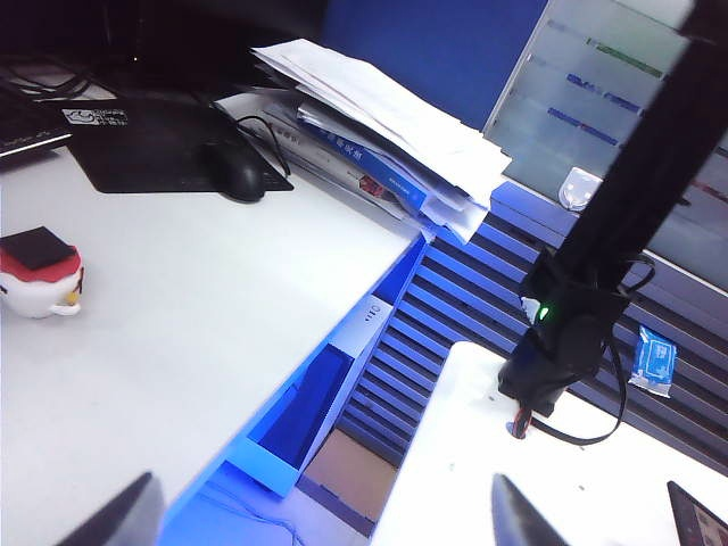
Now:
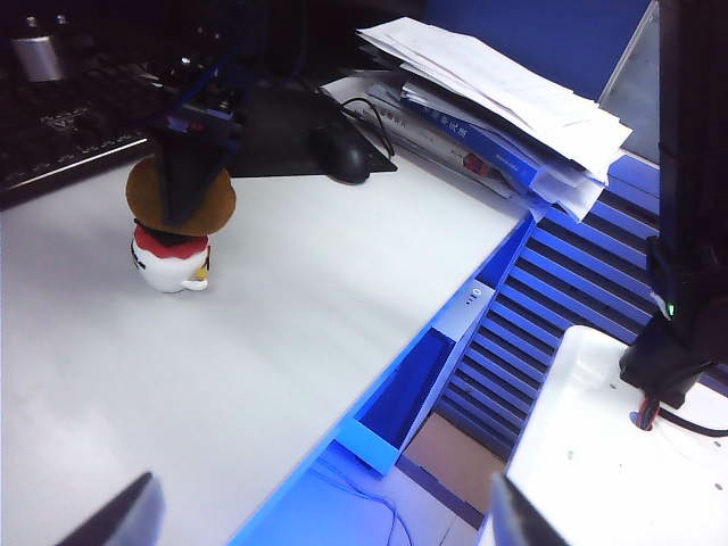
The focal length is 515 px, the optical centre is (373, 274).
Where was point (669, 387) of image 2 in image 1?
[541, 397]
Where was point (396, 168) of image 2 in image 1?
[292, 187]
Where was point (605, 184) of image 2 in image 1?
[488, 209]
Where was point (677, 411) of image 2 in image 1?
[547, 420]
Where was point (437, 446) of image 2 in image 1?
[338, 463]
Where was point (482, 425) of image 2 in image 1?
[383, 439]
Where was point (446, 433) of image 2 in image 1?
[347, 450]
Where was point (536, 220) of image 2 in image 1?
[428, 240]
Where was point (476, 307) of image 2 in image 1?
[375, 324]
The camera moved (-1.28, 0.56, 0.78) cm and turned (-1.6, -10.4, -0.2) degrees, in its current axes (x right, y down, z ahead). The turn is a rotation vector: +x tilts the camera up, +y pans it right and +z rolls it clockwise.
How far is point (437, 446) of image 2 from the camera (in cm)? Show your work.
In image 1: (338, 463)
Lens distortion: small
Without the rotation = (338, 463) rotated by (1.6, 10.4, 0.2) degrees = (431, 448)
Disparity in x = 431 - 437 = -6 px, too small to triangulate
Depth by eye ≈ 131.0 cm
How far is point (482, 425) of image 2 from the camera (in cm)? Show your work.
In image 1: (383, 439)
Lens distortion: small
Without the rotation = (383, 439) rotated by (1.6, 10.4, 0.2) degrees = (477, 427)
Disparity in x = 477 - 482 = -5 px, too small to triangulate
Depth by eye ≈ 136.2 cm
